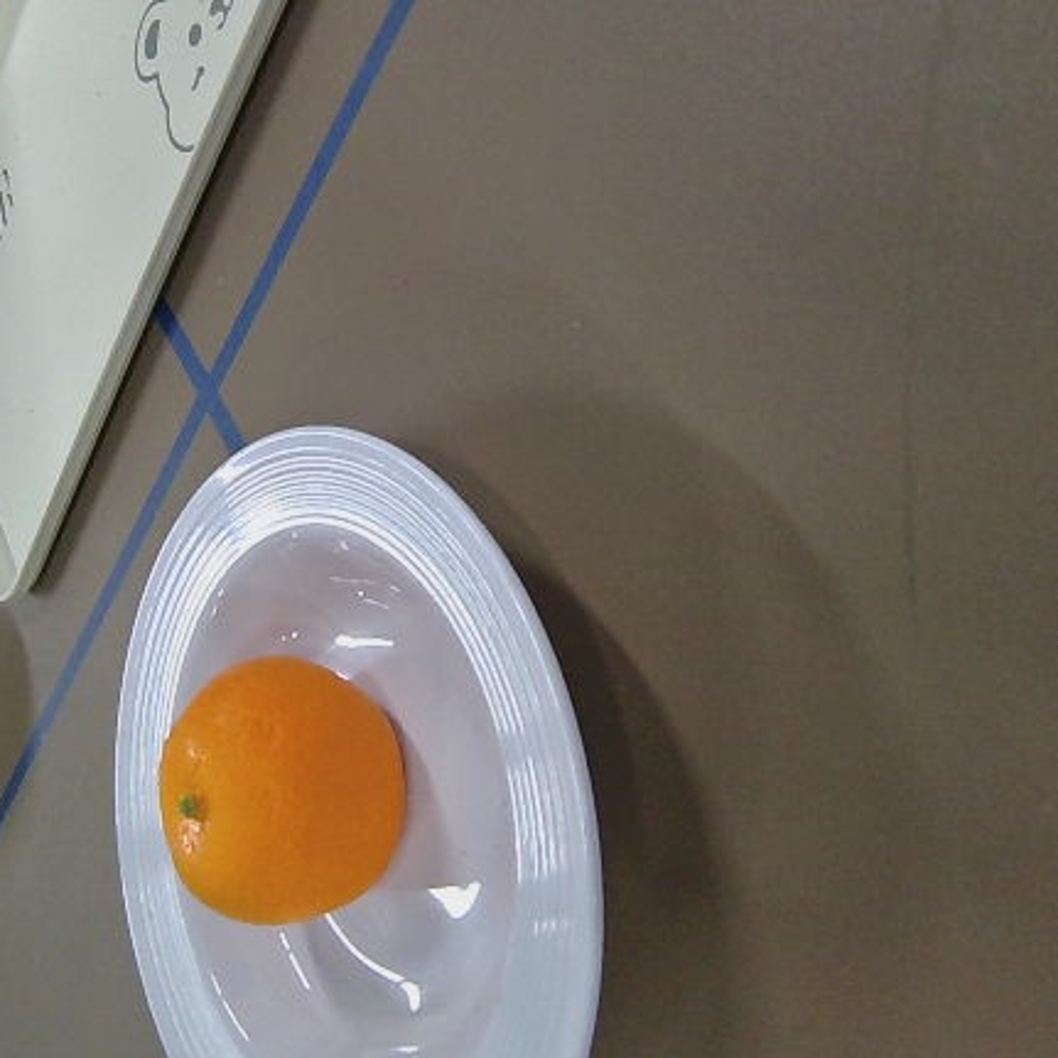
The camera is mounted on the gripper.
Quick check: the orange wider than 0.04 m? yes
